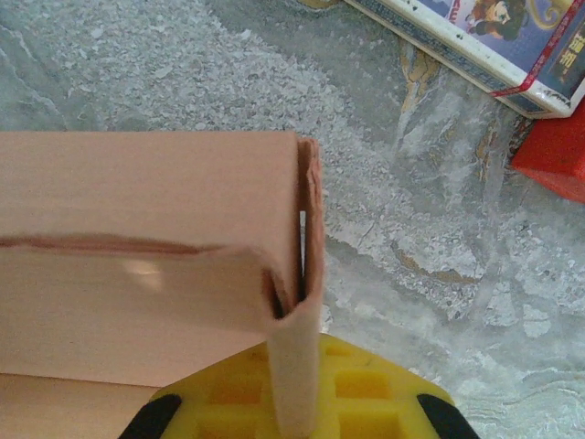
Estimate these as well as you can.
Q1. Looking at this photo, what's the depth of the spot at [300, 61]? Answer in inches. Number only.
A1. 4.6

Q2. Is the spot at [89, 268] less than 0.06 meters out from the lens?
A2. no

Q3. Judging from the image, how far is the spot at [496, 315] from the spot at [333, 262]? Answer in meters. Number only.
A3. 0.073

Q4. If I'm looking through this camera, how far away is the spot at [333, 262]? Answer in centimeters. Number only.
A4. 13.5

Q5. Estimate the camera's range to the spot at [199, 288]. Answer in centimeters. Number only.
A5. 9.5

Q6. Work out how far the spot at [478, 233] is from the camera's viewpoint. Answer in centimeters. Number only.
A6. 13.6

